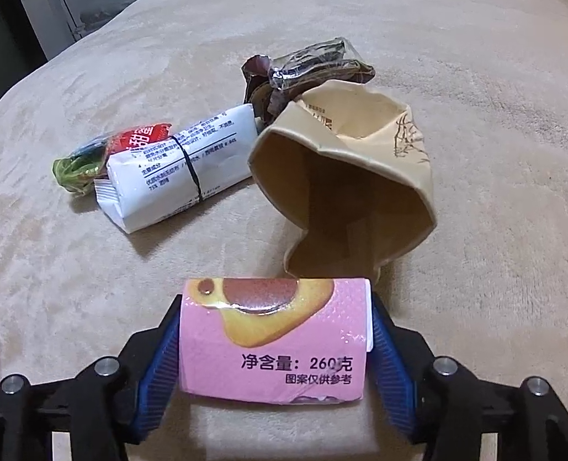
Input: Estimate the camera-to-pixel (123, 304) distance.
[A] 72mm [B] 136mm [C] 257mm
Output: B
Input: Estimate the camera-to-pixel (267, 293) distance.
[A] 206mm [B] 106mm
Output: B
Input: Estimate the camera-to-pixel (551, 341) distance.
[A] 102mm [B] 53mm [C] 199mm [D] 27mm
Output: A
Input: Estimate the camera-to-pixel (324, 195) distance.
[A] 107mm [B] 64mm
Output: A
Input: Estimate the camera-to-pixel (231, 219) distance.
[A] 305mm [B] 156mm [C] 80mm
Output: B
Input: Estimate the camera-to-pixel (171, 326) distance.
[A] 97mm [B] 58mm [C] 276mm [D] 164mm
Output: A
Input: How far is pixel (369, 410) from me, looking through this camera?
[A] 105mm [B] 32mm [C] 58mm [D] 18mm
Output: A
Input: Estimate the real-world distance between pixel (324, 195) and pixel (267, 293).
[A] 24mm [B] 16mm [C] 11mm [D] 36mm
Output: D
